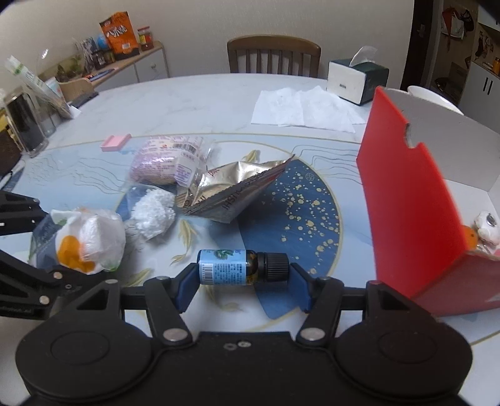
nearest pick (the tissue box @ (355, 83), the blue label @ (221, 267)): the blue label
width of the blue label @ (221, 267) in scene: 0.027 m
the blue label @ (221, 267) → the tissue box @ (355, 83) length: 0.427 m
